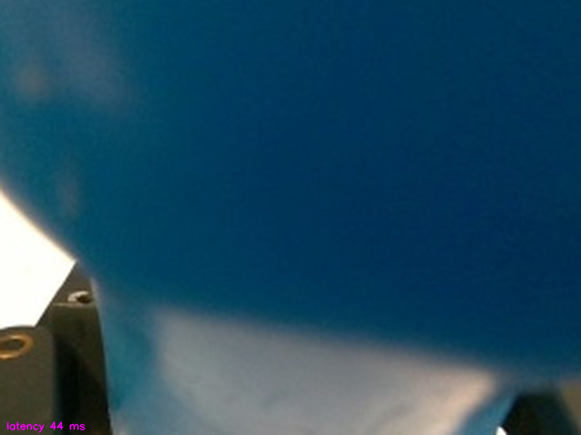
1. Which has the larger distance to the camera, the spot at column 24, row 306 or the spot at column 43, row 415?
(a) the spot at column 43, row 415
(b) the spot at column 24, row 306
(b)
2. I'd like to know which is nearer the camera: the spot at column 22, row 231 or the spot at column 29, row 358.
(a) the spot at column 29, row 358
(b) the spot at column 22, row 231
(a)
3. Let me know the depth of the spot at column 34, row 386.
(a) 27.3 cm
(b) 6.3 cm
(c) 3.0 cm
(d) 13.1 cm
(b)
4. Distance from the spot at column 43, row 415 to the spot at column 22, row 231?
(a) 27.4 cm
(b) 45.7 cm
(a)
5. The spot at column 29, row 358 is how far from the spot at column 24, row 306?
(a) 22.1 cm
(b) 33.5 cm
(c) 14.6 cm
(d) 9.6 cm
(a)
